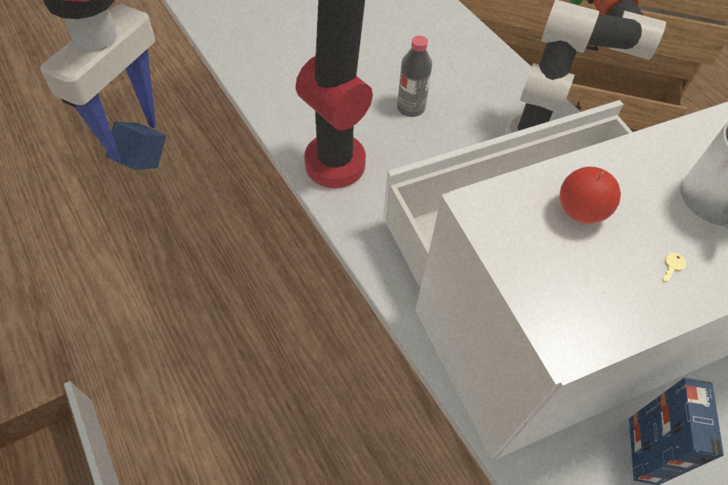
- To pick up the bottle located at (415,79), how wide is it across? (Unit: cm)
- around 5.7 cm
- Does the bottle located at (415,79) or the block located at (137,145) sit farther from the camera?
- the bottle
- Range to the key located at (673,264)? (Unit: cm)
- around 68.5 cm
